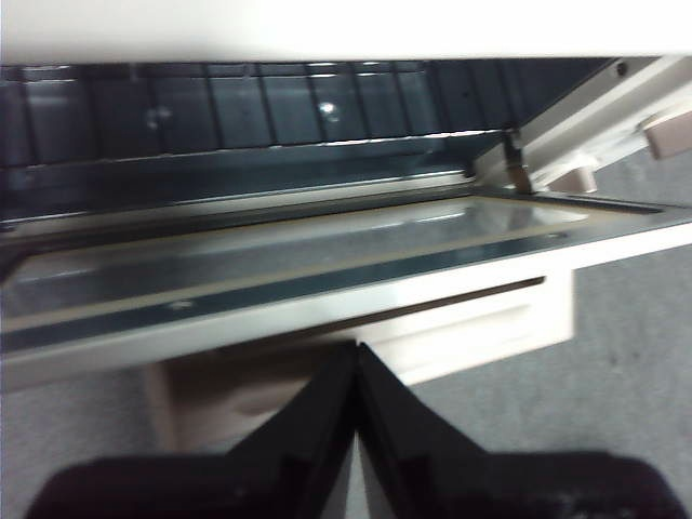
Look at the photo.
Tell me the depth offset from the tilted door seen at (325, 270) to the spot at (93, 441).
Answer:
approx. 0.118 m
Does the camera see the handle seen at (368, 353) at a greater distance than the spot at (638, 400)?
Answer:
no
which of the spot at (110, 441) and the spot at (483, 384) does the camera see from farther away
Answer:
the spot at (483, 384)
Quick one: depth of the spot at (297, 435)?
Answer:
approx. 0.085 m
